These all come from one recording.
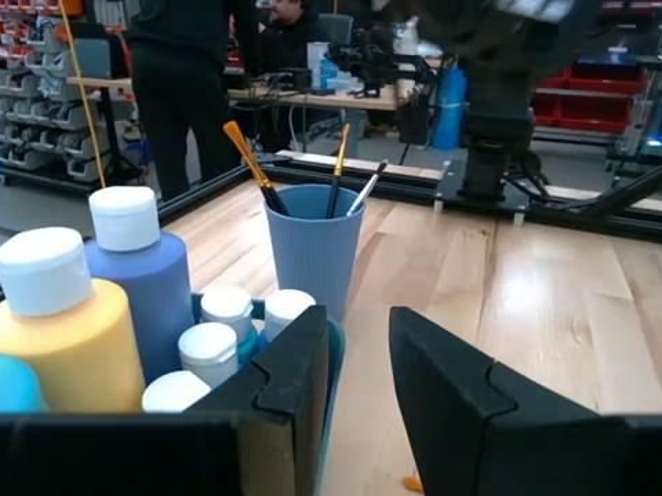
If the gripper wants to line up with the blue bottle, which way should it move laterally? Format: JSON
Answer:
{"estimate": "left"}
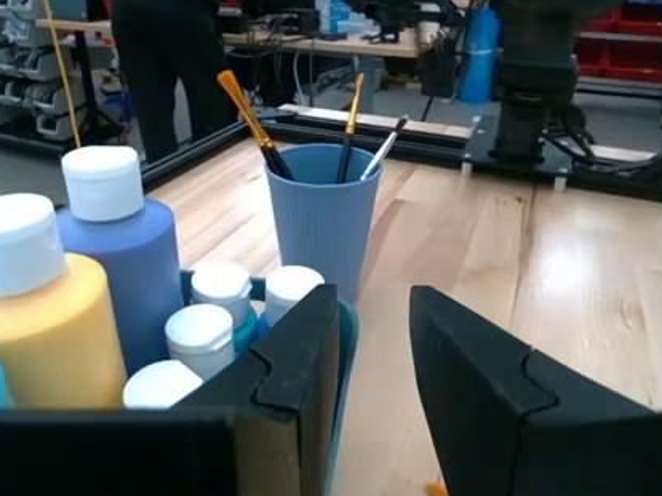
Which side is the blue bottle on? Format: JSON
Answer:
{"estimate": "left"}
